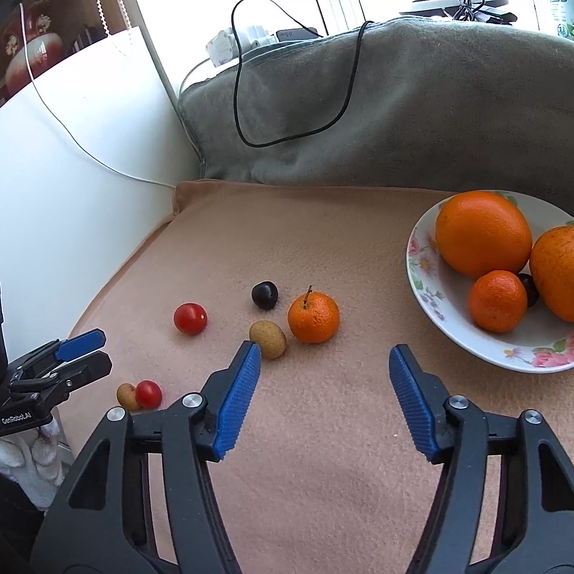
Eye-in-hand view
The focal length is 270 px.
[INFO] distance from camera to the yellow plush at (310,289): Not in frame
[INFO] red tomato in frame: True
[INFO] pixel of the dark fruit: (529,287)
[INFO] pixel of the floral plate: (426,264)
